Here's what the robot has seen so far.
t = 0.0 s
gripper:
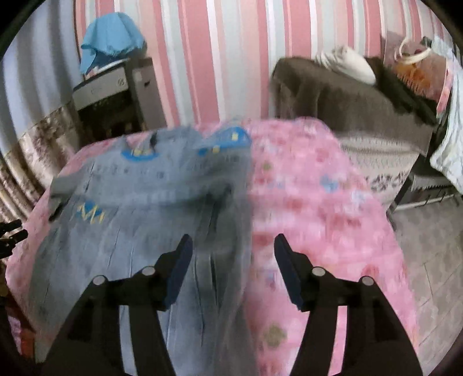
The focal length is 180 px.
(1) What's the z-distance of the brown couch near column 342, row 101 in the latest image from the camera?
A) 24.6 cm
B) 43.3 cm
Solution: B
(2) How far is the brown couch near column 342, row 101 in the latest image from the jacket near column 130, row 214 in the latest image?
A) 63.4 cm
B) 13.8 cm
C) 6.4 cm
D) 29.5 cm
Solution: A
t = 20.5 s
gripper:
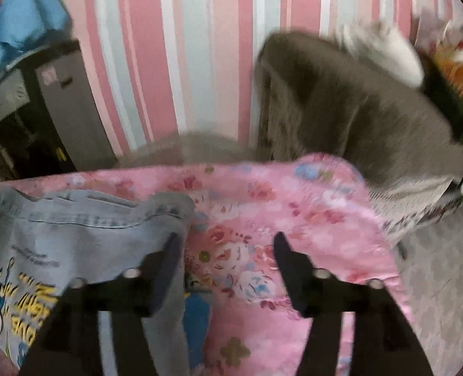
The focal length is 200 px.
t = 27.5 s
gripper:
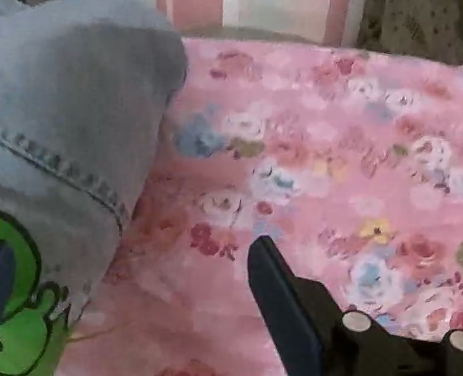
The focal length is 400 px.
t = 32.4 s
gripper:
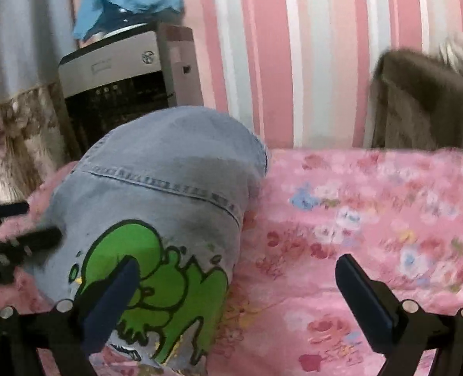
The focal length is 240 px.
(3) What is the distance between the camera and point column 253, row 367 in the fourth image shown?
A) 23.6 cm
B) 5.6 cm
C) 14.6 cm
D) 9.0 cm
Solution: C
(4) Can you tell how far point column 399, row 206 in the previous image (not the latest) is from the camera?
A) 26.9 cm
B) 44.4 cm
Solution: A
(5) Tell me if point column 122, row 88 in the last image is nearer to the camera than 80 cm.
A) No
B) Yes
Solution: B
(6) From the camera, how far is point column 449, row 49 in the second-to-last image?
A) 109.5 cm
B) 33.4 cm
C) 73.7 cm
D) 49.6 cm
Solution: D
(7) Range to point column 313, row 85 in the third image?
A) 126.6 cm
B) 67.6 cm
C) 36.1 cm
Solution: C
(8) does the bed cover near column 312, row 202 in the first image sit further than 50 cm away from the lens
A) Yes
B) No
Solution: B
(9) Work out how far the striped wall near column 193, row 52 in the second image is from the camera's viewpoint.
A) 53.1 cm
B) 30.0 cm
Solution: A
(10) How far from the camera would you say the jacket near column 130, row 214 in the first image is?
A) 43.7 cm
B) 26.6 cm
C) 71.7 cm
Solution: B
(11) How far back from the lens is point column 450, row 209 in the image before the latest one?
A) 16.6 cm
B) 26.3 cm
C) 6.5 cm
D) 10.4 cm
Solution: B
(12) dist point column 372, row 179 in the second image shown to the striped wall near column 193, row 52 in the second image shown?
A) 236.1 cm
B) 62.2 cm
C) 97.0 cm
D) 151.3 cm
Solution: B
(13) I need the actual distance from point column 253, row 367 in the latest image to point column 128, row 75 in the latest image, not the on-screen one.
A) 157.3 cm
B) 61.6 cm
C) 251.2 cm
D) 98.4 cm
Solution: B
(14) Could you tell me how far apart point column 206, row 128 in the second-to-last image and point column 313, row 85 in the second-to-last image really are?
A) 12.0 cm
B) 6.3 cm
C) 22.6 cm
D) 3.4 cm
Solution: A
